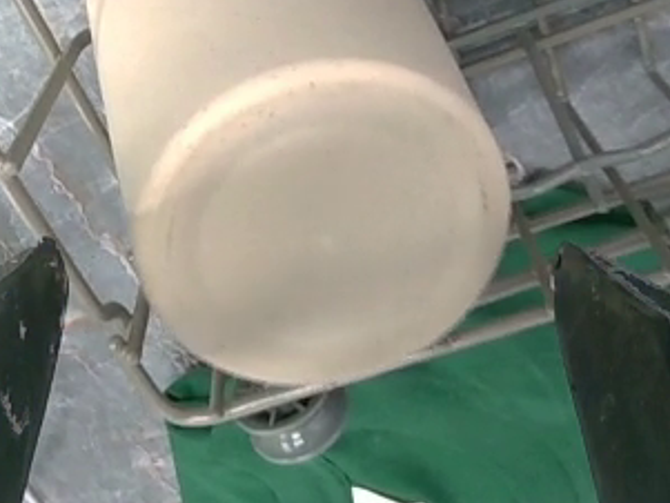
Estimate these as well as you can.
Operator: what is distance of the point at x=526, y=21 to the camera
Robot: about 10.3 inches
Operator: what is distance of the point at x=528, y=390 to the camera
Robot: about 12.8 inches
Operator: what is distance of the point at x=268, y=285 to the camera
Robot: about 5.5 inches
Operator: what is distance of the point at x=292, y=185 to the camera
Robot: about 5.1 inches
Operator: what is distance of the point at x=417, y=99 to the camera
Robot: about 5.0 inches
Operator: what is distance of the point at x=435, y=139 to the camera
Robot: about 5.1 inches
